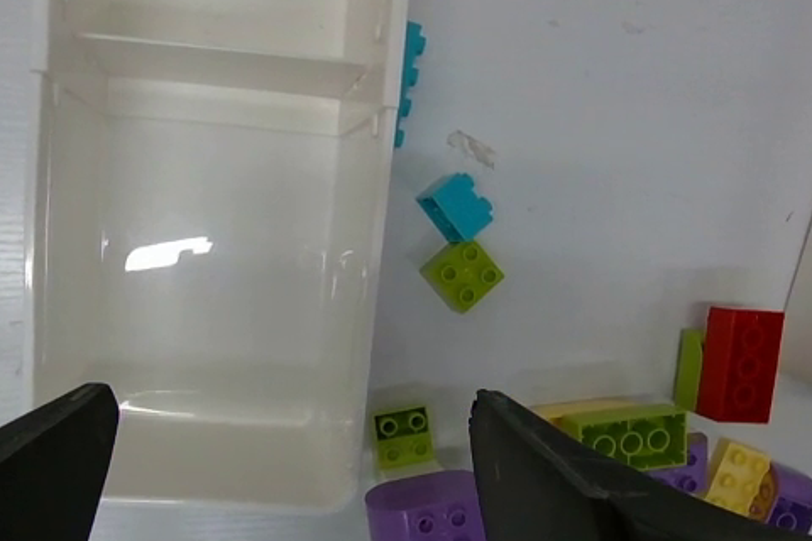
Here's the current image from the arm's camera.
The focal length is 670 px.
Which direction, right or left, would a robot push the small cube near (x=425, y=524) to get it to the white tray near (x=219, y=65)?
left
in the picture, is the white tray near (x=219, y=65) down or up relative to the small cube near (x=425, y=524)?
up
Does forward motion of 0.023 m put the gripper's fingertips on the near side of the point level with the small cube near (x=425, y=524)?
yes
